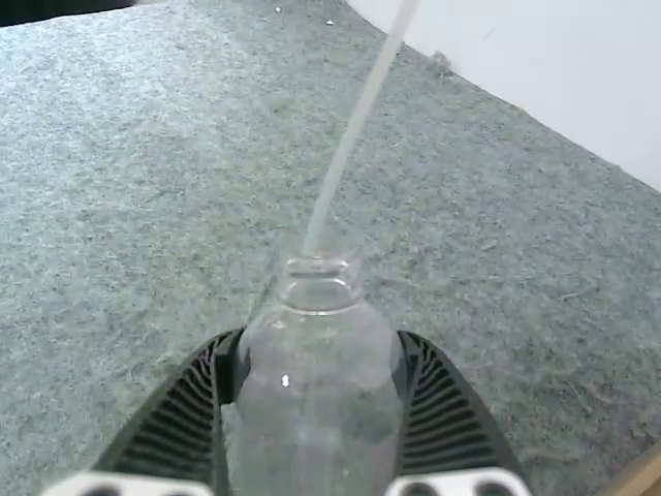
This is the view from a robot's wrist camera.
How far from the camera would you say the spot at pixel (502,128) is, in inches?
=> 15.3 in
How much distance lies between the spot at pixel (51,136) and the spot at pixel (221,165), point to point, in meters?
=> 0.119 m
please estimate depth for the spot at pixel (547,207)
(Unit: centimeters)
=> 32.7 cm
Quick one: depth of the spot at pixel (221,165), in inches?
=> 12.6 in
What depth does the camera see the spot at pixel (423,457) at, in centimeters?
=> 8.3 cm
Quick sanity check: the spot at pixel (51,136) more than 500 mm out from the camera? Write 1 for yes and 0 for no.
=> 0
